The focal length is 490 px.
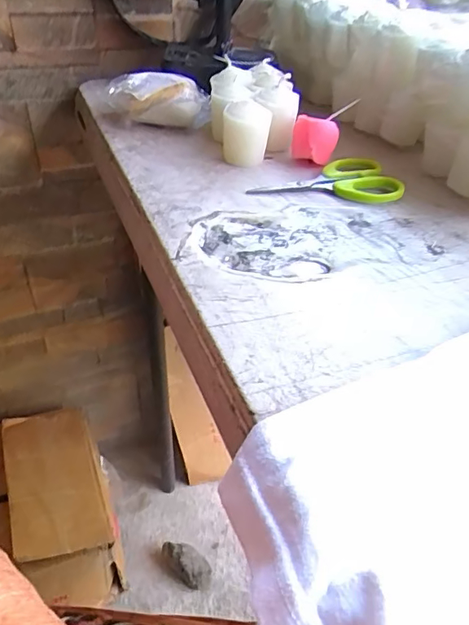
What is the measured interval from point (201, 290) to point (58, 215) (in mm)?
471

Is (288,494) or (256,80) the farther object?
(256,80)

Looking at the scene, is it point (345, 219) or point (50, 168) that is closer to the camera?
point (345, 219)

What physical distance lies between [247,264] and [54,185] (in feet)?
1.449

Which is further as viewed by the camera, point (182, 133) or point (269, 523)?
point (182, 133)

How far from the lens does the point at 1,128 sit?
0.584 meters

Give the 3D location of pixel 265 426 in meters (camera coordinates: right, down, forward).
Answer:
(0.013, 0.049, 0.211)

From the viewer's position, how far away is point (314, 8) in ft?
1.602

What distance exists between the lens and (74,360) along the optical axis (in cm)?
84.7

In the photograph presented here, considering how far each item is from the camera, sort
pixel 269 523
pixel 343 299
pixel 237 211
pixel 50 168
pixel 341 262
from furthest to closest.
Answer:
pixel 50 168, pixel 237 211, pixel 341 262, pixel 343 299, pixel 269 523

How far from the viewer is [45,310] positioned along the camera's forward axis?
29.97 inches

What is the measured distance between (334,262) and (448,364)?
103mm

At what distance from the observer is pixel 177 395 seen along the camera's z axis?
36.30 inches

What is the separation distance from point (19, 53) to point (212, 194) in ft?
1.158

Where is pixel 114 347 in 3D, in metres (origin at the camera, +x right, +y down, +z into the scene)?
(-0.213, 0.063, 0.865)

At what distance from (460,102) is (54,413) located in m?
0.774

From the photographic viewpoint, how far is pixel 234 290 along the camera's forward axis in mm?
280

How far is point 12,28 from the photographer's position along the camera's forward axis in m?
0.534

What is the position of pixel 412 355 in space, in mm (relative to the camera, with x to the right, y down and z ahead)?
(88, 21, 240)

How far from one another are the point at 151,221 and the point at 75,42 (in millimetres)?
374

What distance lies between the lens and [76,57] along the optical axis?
1.912 feet

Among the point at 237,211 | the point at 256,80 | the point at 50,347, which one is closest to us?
the point at 237,211

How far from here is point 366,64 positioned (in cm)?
44.0
